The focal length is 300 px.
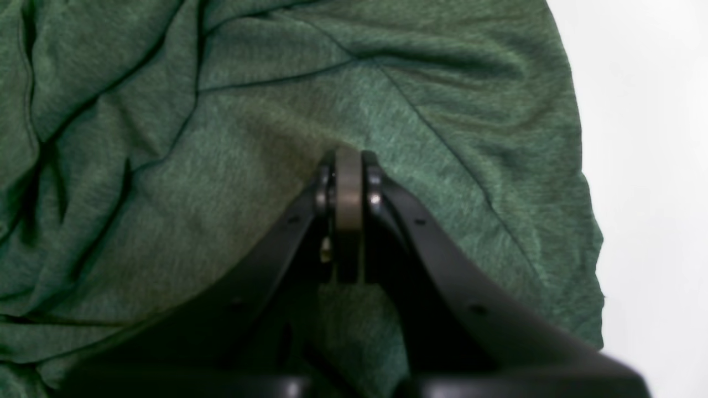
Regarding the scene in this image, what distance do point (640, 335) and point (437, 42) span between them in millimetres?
170

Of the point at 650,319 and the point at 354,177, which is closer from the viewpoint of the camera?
the point at 354,177

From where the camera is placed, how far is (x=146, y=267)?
12.2cm

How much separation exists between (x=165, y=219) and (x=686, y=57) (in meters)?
0.256

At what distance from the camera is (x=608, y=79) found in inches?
5.75

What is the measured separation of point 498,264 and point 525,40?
0.327 feet

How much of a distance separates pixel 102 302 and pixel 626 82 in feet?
0.845

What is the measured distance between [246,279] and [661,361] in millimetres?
202

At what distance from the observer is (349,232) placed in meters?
0.093

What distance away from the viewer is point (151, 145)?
4.77 inches

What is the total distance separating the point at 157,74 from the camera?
0.121m

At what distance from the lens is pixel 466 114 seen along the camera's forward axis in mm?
135

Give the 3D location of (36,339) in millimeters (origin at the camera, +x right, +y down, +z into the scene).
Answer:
(-129, 57, 120)

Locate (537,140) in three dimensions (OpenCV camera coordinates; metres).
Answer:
(0.077, -0.025, 0.128)

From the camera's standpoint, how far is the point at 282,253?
71mm

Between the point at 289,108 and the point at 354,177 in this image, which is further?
the point at 289,108

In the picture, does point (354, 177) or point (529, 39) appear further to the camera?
point (529, 39)

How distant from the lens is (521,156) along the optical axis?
0.420 feet

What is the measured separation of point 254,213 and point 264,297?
7.0 cm

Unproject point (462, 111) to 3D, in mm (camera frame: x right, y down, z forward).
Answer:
(47, -39, 135)

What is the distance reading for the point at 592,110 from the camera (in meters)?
0.146
